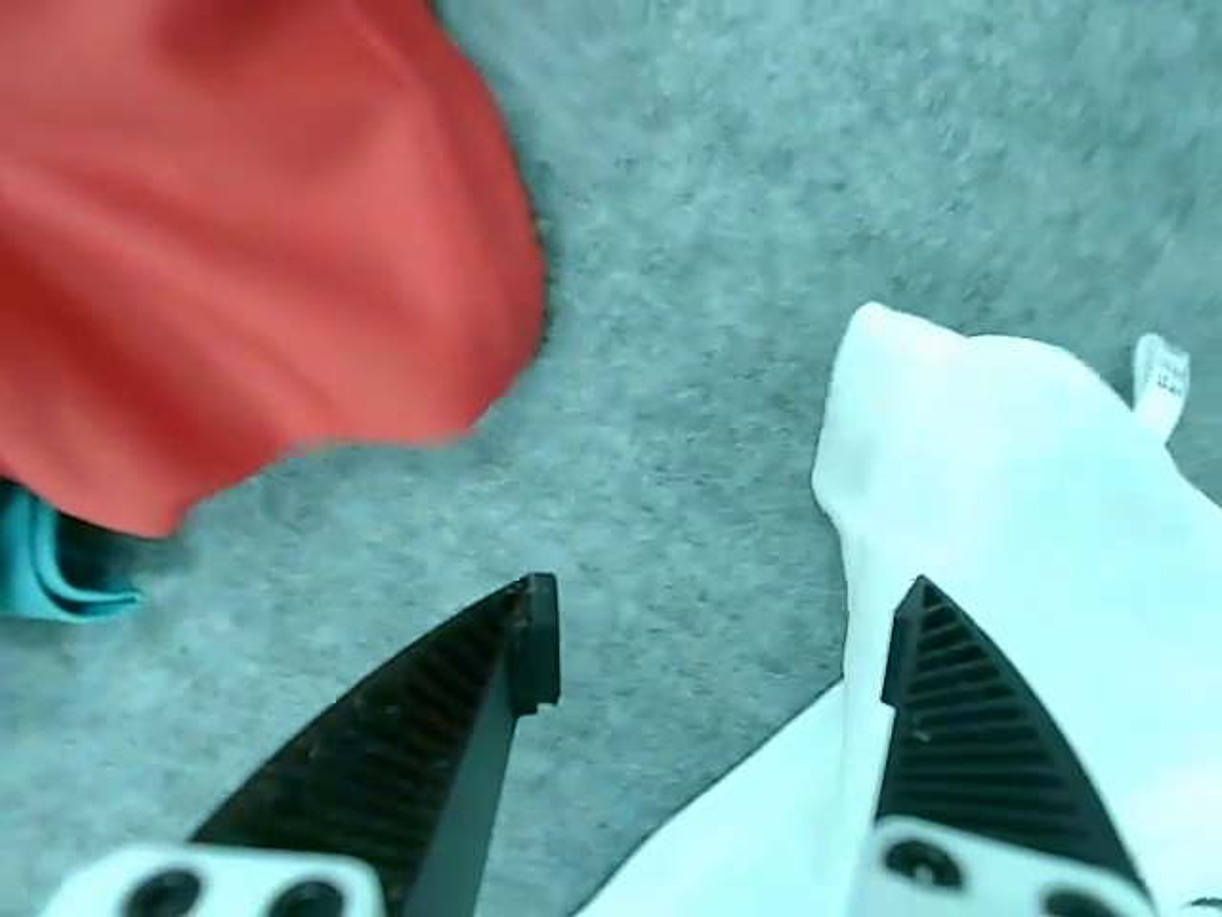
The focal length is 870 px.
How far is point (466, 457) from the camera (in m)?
0.168
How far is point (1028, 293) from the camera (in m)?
0.162
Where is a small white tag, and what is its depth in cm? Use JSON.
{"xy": [1159, 363], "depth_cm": 16.6}
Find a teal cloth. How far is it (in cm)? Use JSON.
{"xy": [58, 577], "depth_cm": 15.3}
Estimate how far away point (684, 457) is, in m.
0.170
